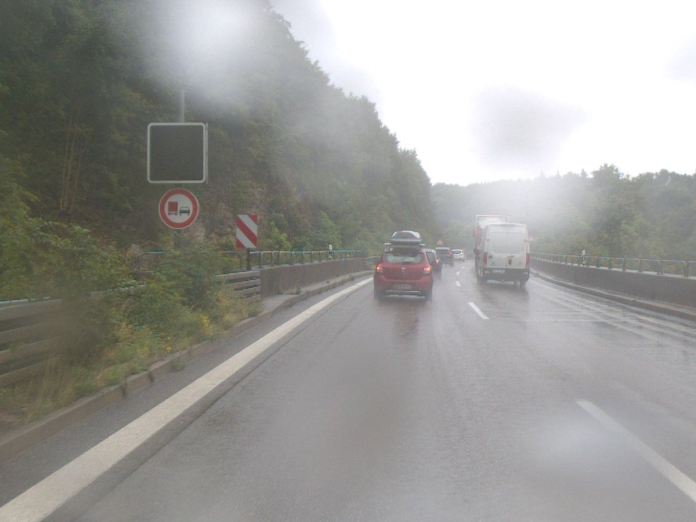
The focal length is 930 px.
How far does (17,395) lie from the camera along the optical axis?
27.9ft

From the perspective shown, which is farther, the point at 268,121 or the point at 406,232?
the point at 406,232

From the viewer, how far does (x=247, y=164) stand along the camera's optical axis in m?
18.0

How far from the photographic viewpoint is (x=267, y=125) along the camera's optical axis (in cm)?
1795

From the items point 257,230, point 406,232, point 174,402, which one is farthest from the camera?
point 406,232

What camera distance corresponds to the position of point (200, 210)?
59.1ft

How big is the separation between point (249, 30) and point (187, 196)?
322 cm

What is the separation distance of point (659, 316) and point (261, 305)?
844 centimetres

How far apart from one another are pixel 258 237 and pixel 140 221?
472 cm

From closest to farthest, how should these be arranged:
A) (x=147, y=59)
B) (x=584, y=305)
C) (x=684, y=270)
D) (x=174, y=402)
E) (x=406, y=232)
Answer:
1. (x=174, y=402)
2. (x=147, y=59)
3. (x=684, y=270)
4. (x=406, y=232)
5. (x=584, y=305)

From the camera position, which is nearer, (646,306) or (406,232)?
(646,306)

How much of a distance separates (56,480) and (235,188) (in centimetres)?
1206

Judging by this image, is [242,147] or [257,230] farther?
[257,230]

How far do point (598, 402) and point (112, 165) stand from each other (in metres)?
11.2

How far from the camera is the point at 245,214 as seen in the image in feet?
72.8

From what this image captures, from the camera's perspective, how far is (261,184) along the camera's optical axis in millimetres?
18057

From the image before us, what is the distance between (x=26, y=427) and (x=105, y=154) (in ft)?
35.0

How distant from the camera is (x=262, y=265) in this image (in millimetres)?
18037

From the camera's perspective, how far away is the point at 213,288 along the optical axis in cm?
1799

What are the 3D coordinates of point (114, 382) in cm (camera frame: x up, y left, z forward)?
(-114, 230, 945)

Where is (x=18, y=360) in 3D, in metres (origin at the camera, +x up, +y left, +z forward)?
(-0.86, 2.99, 8.78)

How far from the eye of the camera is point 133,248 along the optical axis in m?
17.8

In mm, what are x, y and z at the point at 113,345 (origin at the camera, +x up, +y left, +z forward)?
(-891, 2588, 10597)
